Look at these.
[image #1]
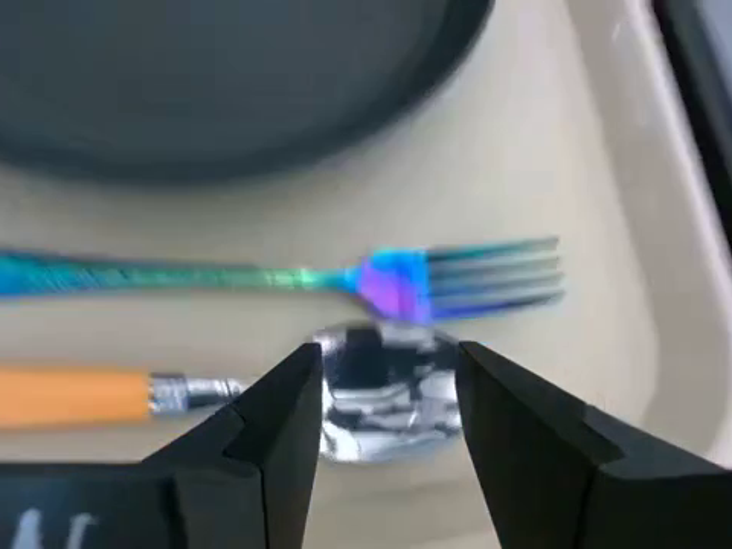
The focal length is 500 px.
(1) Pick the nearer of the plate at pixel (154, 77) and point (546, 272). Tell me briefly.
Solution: That's the plate at pixel (154, 77).
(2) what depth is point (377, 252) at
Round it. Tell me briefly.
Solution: Maybe 17 centimetres.
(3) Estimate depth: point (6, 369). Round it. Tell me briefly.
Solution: Maybe 13 centimetres.
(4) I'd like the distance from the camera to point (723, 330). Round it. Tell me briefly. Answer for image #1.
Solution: I'd estimate 19 centimetres.
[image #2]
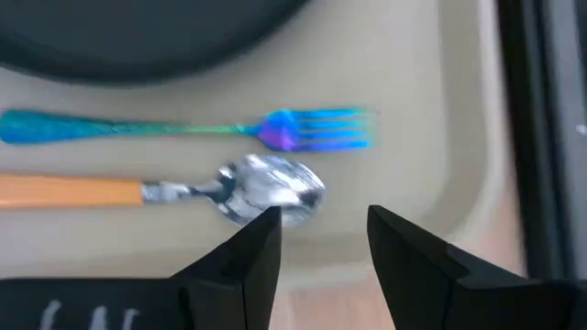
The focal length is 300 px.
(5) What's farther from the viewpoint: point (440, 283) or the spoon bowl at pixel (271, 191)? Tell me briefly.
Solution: It would be the spoon bowl at pixel (271, 191).
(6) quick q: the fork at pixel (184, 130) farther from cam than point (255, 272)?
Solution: yes
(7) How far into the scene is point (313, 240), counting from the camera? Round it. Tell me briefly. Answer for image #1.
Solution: Approximately 17 centimetres.
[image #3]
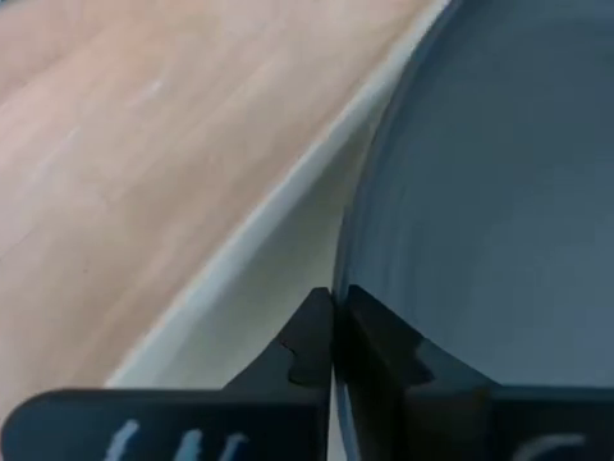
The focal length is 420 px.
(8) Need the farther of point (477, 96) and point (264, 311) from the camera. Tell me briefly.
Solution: I'd go with point (264, 311).
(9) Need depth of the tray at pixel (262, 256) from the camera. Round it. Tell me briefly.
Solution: Around 16 centimetres.
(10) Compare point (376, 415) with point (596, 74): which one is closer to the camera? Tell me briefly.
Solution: That's point (376, 415).
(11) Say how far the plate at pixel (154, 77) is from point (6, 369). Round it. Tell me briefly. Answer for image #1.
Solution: I'd say 11 centimetres.
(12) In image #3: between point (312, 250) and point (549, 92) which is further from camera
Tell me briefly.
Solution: The farther one is point (312, 250).
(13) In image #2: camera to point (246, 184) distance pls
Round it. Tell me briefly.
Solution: Maybe 17 centimetres.
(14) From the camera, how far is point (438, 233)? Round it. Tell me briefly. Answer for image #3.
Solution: 13 centimetres from the camera.
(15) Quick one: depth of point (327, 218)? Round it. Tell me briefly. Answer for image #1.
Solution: Somewhere near 17 centimetres.
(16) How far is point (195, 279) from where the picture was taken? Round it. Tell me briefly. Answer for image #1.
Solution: Maybe 15 centimetres.
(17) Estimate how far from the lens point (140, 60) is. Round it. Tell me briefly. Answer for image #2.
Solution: Estimated at 16 centimetres.
